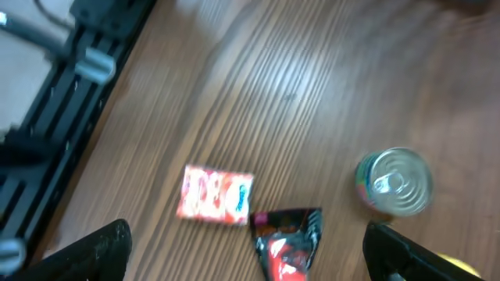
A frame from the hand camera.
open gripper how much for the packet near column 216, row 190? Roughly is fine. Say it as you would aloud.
Seven centimetres.
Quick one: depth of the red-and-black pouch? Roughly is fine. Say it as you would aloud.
Twenty-eight centimetres.
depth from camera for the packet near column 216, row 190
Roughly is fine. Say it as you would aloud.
Twenty-six centimetres.
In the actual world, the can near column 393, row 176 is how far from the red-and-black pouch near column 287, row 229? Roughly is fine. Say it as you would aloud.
Thirteen centimetres.
